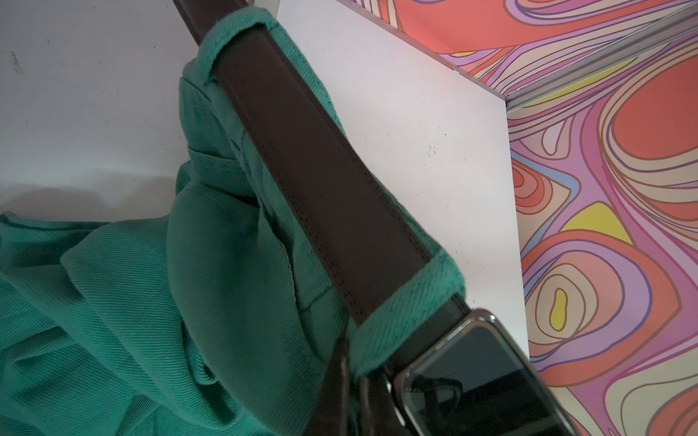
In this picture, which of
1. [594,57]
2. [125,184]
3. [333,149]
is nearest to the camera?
[333,149]

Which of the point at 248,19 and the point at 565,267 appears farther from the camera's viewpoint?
the point at 565,267

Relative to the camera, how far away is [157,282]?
16.5cm

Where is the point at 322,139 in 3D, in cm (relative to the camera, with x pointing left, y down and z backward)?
(1.2, -3.0, -10.4)

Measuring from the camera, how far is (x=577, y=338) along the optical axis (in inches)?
21.65

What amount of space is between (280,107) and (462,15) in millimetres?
509

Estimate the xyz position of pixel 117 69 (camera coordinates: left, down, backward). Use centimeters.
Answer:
(21.4, -12.5, -22.3)

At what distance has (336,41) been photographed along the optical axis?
36.6cm

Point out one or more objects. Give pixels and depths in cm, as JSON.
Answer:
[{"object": "dark belt", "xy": [309, 169], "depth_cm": 10.1}]

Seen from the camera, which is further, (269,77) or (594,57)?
(594,57)

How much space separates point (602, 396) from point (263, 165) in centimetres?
79.1

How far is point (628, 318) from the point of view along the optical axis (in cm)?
48.7

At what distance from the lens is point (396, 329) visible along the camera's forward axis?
0.077 metres

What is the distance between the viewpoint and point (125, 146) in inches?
8.69

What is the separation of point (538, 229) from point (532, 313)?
0.667 ft

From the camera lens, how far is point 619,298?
0.498 m

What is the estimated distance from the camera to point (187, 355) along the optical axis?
165 millimetres

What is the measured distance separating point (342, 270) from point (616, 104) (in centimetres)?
75.4
